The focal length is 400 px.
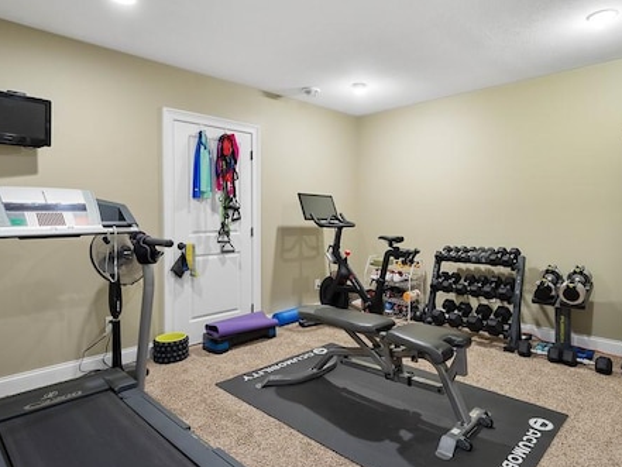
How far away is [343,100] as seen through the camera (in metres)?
4.93

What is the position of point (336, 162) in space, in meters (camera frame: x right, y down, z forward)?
(0.37, -0.97, 5.45)

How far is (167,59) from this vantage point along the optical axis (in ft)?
12.4

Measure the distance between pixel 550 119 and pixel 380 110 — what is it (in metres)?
2.20

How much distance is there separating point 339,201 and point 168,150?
7.86 feet

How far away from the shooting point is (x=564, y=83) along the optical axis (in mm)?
3670

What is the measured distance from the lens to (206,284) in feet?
13.9

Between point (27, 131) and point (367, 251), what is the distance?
397cm

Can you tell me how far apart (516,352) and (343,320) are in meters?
1.92

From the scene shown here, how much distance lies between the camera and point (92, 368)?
11.5ft

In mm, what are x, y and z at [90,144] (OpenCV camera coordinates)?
(-1792, -739, 3461)

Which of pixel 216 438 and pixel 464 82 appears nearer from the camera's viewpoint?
pixel 216 438

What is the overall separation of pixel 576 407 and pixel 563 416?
21 centimetres

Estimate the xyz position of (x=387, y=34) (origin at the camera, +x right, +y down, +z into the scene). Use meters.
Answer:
(0.61, -1.57, 3.06)

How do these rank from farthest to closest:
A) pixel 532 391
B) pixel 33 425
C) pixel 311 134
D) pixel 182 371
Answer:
1. pixel 311 134
2. pixel 182 371
3. pixel 532 391
4. pixel 33 425

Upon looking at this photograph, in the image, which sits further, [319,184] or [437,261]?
[319,184]

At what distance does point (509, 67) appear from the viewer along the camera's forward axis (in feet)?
11.9

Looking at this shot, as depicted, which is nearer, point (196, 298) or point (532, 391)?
point (532, 391)

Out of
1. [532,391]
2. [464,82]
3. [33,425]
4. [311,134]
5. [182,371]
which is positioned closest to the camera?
[33,425]

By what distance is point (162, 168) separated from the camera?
153 inches

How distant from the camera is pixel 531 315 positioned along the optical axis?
157 inches

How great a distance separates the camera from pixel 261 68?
12.8ft

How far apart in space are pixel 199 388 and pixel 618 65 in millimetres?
4477
